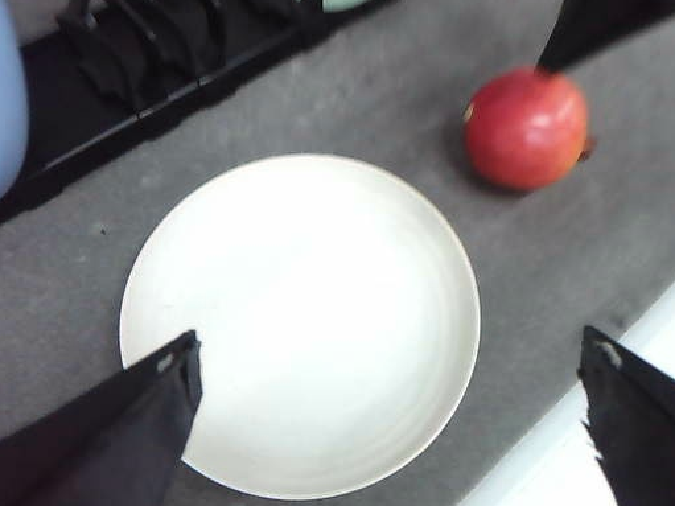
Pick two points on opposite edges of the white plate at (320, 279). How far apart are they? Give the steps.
True size ≈ 20.4 cm
Opposite edges: (214, 180), (397, 469)
Size in pixels = √((397 - 214)² + (469 - 180)²) = 342 px
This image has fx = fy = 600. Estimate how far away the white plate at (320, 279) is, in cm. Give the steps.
Distance from the camera = focal length × true size / size in pixels = 600 × 20.4 / 342 = 35.8 cm
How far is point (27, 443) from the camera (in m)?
0.082
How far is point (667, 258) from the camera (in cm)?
42.1
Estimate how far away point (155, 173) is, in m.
0.410
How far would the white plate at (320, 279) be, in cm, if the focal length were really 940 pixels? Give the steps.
Distance from the camera = focal length × true size / size in pixels = 940 × 20.4 / 342 = 56.1 cm
